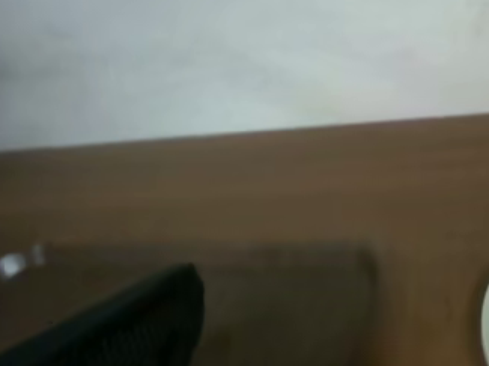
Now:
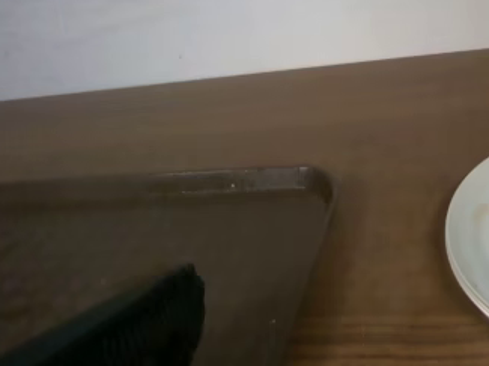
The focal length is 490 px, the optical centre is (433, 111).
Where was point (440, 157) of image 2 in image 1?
[472, 233]
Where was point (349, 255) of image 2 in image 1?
[393, 336]
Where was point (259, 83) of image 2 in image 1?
[301, 139]
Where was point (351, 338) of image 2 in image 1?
out of view
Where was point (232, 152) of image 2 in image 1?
[280, 216]
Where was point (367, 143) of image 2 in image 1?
[405, 214]
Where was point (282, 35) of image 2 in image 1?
[322, 94]
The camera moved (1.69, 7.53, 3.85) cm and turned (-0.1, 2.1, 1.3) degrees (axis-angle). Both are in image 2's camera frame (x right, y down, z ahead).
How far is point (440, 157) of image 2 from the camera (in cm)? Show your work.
Match in image 1: (472, 233)
Lens distortion: small
With the camera's turn undone = (472, 233) rotated by (0.1, -2.1, -1.3) degrees = (457, 231)
Shift in y = 231 - 157 = 74 px
Pixels from centre = 231 - 111 = 120 px
Depth = (focal length * move down - pixels from centre * move ahead) / shift = (490 * 7.53 - 120 * 3.85) / 74 = (3689.7 - 462) / 74 = 3227.7 / 74 = 43.6 cm
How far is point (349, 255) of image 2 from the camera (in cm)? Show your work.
Match in image 1: (393, 336)
Lens distortion: small
With the camera's turn undone = (393, 336) rotated by (0.1, -2.1, -1.3) degrees = (380, 337)
Shift in y = 337 - 255 = 82 px
Pixels from centre = 337 - 111 = 226 px
Depth = (focal length * move down - pixels from centre * move ahead) / shift = (490 * 7.53 - 226 * 3.85) / 82 = (3689.7 - 870.1) / 82 = 2819.6 / 82 = 34.4 cm
